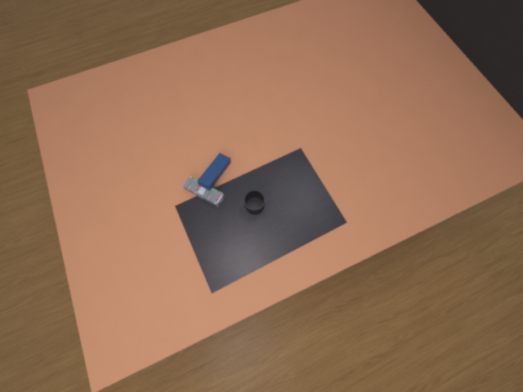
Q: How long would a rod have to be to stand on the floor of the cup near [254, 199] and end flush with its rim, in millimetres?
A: 57
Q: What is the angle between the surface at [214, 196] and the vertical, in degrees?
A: 89
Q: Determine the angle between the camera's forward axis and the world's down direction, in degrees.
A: 18
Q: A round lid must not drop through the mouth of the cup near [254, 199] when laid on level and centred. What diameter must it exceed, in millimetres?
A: 56
